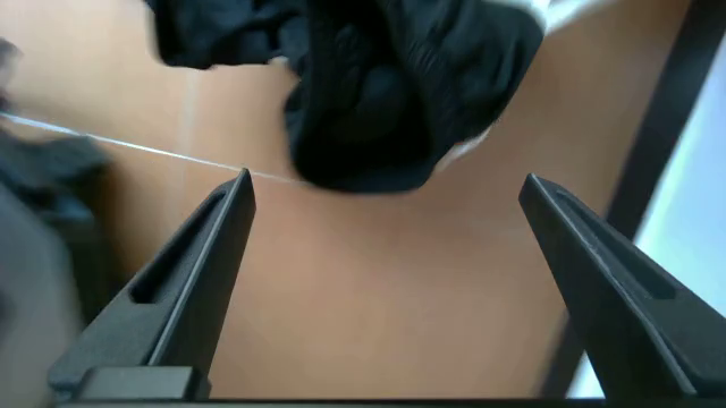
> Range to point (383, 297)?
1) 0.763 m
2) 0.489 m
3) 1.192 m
1
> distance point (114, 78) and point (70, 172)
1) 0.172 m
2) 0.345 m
1
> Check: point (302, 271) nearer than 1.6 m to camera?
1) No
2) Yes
2
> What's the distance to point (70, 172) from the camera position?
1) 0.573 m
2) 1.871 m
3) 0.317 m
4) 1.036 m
1
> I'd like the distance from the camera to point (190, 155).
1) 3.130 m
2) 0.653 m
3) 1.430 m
2
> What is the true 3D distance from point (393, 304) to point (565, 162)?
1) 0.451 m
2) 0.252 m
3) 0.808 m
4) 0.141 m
1
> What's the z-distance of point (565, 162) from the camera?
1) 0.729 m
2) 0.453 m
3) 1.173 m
1
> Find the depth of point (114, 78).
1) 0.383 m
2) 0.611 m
2
